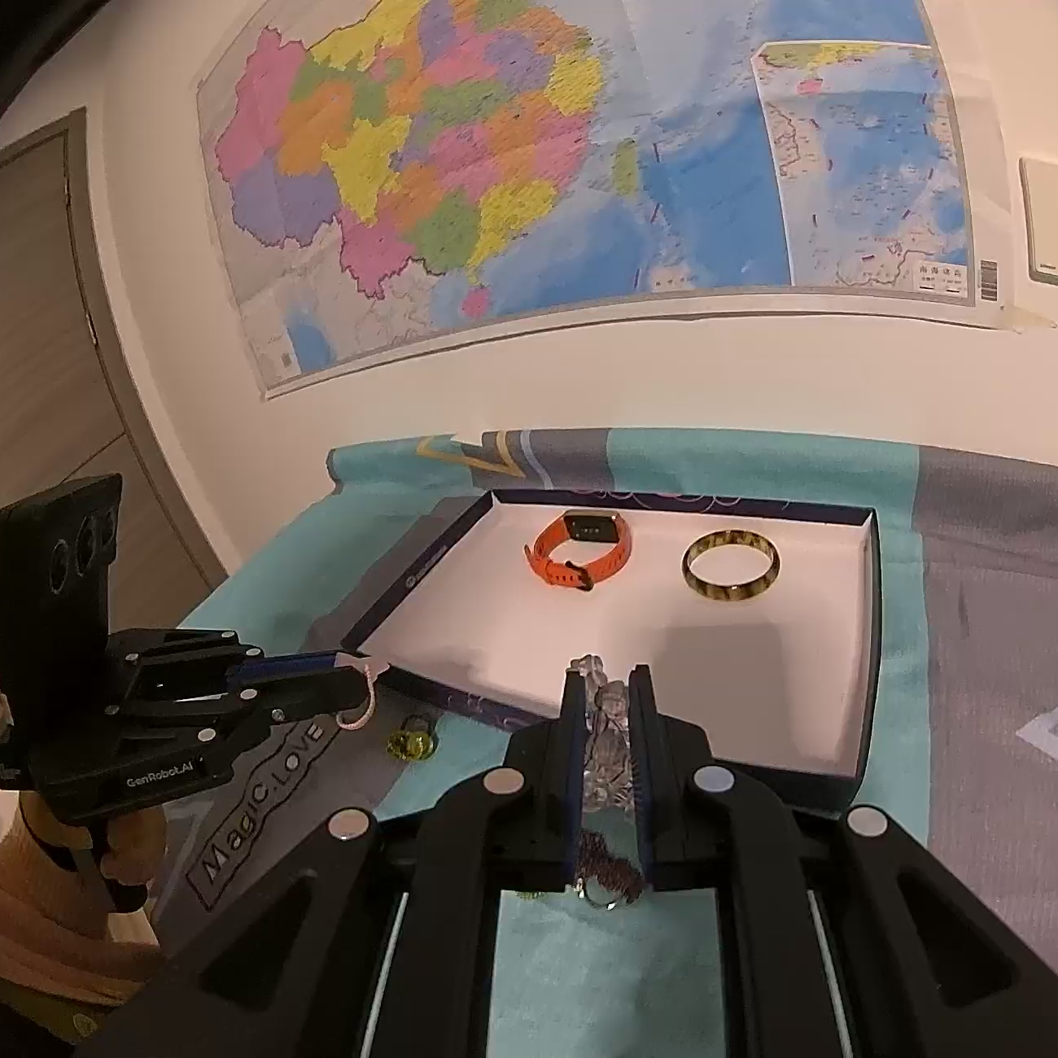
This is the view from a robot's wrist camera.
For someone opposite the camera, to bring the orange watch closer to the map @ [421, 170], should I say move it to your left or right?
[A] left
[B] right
[B]
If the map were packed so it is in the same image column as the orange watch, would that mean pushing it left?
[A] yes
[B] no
[B]
